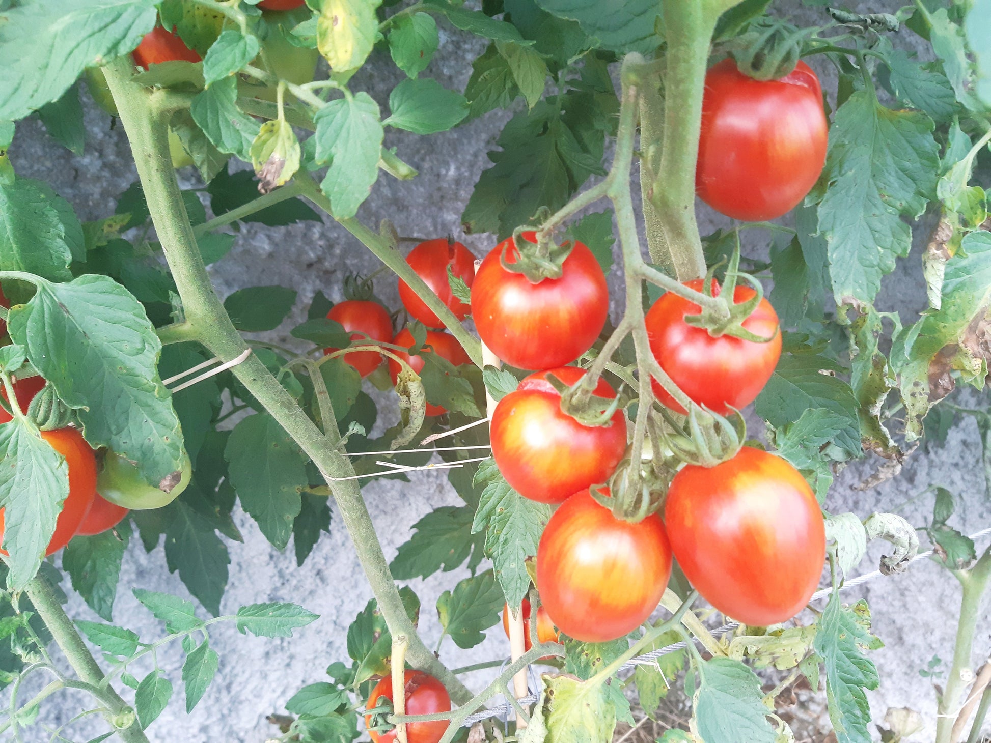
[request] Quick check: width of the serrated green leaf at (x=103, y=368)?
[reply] 1.6 inches
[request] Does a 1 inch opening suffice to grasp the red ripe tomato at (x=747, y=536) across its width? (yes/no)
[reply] no
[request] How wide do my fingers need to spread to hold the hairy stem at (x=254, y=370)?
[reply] 0.5 inches
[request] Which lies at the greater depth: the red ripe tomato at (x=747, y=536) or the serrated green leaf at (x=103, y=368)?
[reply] the serrated green leaf
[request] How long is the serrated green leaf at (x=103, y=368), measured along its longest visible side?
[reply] 3.2 inches
